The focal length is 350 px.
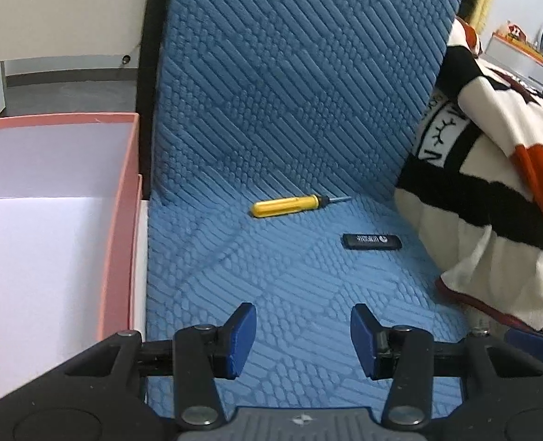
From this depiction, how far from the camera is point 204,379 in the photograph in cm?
7.5

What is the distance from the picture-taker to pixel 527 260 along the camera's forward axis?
0.307 metres

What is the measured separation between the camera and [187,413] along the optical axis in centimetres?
6.1

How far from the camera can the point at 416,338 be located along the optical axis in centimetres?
9.3

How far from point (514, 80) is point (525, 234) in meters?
0.337

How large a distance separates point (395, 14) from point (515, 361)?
1.399 feet

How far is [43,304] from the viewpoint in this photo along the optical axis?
294mm

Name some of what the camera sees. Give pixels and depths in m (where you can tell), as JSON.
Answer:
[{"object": "yellow-handled screwdriver", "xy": [288, 207], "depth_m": 0.468}, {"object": "blue quilted cushion", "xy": [305, 273], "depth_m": 0.397}, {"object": "pink cardboard box", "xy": [120, 216]}]

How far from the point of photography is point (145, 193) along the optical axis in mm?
439

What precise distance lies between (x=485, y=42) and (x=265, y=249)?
2.498 metres

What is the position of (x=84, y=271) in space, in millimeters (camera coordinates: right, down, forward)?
(-203, 52, 338)

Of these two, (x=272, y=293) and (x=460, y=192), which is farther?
(x=460, y=192)

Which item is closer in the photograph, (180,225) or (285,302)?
(285,302)

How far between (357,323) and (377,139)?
15.47 inches

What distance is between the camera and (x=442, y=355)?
89 mm

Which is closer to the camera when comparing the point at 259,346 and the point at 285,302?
the point at 259,346

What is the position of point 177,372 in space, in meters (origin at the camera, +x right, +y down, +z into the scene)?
(-0.023, 0.036, 0.077)

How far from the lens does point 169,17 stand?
12.44 inches
